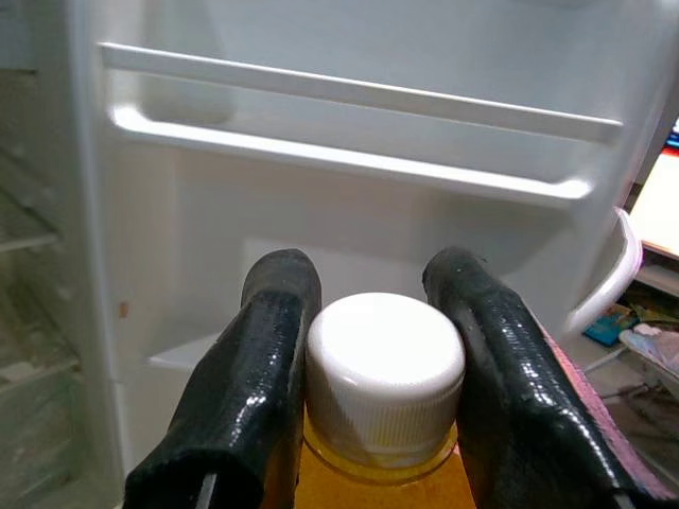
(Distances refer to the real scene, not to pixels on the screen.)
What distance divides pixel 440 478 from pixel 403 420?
19mm

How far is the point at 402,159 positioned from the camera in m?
0.30

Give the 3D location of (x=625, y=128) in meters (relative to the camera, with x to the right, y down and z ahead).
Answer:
(0.184, -0.078, 0.276)

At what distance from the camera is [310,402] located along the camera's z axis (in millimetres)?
73

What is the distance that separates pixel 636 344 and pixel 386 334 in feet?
3.87

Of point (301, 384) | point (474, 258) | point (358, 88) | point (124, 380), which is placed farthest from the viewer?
point (124, 380)

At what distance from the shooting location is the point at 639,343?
1007 millimetres

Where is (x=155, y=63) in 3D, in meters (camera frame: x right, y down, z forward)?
(-0.117, -0.118, 0.272)

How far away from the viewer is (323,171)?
32.3 cm

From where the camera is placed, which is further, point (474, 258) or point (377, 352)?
point (474, 258)

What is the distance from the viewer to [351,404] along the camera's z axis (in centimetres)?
6.6

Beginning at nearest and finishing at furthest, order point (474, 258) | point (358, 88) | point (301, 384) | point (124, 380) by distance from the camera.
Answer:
point (301, 384) → point (474, 258) → point (358, 88) → point (124, 380)

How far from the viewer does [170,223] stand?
1.265 feet

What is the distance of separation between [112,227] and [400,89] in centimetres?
26.5

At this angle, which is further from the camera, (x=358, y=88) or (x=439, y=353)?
(x=358, y=88)

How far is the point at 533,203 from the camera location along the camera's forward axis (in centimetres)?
29.7

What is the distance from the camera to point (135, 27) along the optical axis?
30.9 cm

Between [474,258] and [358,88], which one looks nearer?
[474,258]

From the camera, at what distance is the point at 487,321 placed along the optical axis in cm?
6.7

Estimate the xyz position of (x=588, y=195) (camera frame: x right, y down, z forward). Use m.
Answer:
(0.172, -0.038, 0.296)

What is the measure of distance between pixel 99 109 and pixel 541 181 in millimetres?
316

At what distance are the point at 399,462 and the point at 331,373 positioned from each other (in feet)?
0.07
